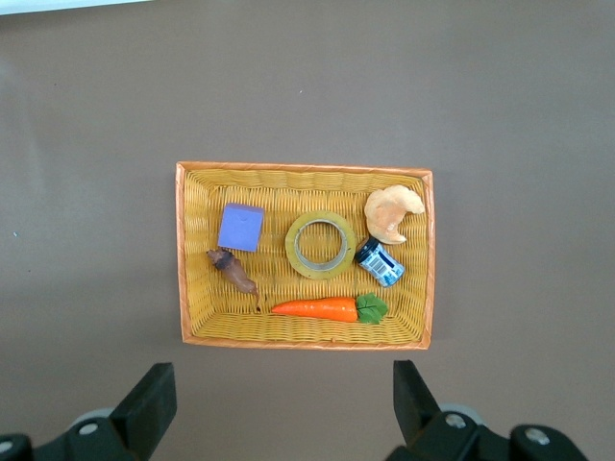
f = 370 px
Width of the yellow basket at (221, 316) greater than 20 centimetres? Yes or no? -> yes
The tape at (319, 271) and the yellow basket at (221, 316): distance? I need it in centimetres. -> 18.3 centimetres
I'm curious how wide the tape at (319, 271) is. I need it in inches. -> 4.5 inches
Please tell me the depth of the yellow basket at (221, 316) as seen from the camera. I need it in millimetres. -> 626 millimetres
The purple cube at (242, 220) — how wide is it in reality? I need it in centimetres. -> 5.9 centimetres
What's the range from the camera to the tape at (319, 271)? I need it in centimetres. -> 60.9 centimetres
